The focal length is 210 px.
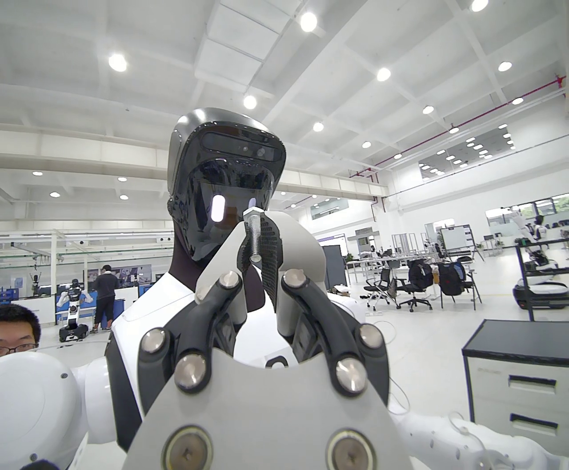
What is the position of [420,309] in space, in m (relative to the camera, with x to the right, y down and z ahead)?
(2.718, 1.537, 3.819)

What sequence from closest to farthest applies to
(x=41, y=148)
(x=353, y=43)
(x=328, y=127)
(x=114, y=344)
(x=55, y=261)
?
(x=114, y=344), (x=353, y=43), (x=41, y=148), (x=328, y=127), (x=55, y=261)

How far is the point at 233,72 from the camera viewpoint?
342.1 cm

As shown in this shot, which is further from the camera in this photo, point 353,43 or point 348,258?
point 348,258

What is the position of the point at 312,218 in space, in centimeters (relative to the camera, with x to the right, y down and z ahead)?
(115.2, -26.0, 668.6)

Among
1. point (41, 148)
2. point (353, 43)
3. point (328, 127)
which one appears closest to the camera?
point (353, 43)

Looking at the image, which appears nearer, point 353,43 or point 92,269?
point 353,43

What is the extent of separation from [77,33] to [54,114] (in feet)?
5.89

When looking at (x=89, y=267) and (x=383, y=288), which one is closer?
(x=383, y=288)

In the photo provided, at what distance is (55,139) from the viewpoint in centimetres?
369.3

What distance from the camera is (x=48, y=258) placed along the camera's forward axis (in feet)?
18.64

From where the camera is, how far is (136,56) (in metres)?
3.05

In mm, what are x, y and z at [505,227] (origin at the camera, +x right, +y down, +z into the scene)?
(5898, 24, 4957)

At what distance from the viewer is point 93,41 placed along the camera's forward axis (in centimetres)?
270.8

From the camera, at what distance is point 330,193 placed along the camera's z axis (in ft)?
21.71

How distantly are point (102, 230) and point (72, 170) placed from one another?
8.766 ft

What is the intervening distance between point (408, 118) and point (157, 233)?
7539 mm

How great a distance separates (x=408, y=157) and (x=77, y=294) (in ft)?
31.06

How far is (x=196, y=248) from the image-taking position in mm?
324

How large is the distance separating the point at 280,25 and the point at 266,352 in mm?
3952

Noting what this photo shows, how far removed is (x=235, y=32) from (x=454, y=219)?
7.10 meters

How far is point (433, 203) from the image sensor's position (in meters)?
6.47

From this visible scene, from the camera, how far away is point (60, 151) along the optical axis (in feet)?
12.07
